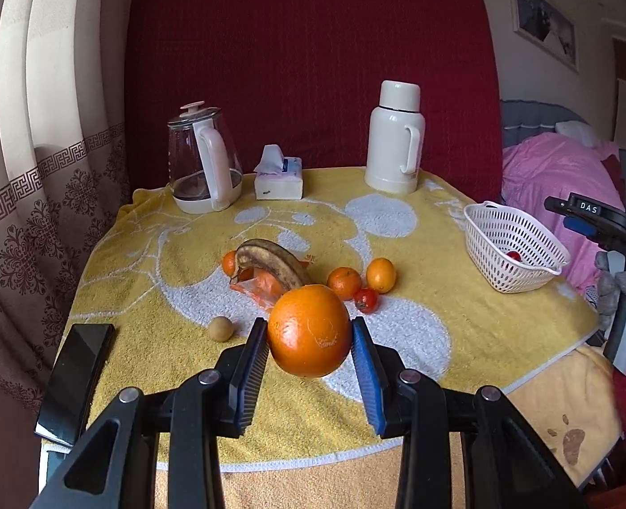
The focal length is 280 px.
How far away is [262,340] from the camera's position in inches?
4.06

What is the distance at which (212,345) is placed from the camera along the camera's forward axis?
264 mm

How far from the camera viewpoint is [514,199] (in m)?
1.18

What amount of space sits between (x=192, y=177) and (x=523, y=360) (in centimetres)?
58.5

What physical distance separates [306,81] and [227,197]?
74.5cm

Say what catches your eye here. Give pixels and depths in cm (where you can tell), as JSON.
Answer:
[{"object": "tissue box", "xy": [279, 177], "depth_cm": 51.3}, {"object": "small brown round fruit", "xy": [221, 328], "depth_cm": 26.2}, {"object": "orange plastic wrapper", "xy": [259, 288], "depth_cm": 29.7}, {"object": "black phone", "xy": [76, 375]}, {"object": "brown banana", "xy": [274, 260], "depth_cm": 27.4}, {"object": "white perforated basket", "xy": [497, 232], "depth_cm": 40.0}]

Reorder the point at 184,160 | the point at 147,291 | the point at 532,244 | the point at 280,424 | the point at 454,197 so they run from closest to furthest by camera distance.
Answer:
1. the point at 280,424
2. the point at 147,291
3. the point at 532,244
4. the point at 184,160
5. the point at 454,197

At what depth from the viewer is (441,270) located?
36.4 cm

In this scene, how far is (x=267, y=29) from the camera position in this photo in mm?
801

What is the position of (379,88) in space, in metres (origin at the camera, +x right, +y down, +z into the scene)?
(0.276, -0.685, 0.959)

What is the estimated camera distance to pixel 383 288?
0.32 meters

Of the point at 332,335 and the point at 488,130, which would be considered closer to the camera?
the point at 332,335

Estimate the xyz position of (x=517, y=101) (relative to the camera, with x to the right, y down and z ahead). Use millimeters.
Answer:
(1330, -988, 1191)

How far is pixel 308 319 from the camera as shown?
0.343 ft

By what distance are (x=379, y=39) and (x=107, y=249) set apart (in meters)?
1.21

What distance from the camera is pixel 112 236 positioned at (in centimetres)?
39.6

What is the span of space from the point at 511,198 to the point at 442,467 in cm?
160.5

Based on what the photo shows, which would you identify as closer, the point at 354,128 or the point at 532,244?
the point at 532,244
